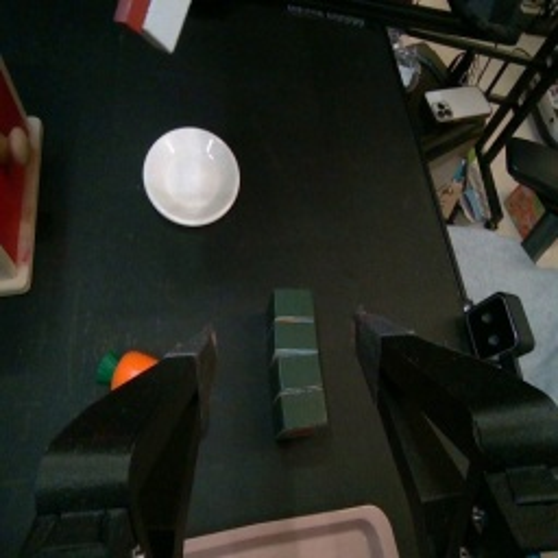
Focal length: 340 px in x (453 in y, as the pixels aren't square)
At what distance from the camera does pixel (249, 103) appear? Report lengths in centimeters. Leave out the unit.
=> 41.8
So how far away from us is the green block near (297, 369) in this picture? Report lengths in centimeters. Leave out the unit.
=> 27.5
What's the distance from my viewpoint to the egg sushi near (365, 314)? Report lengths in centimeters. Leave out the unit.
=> Egg sushi not found.
